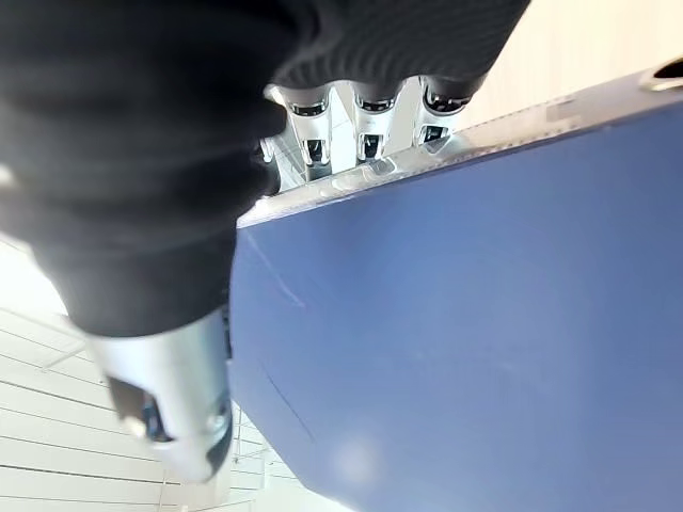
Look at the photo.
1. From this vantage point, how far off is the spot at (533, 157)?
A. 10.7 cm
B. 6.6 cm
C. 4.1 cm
B.
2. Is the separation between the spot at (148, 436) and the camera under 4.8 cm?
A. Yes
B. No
B.
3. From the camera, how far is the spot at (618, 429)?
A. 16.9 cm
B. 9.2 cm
B.
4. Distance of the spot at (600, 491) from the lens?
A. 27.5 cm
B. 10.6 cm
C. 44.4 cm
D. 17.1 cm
B.
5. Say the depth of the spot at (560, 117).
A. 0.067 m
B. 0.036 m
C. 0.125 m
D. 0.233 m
A.
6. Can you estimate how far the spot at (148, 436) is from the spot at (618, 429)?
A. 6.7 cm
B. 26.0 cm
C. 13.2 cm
C.
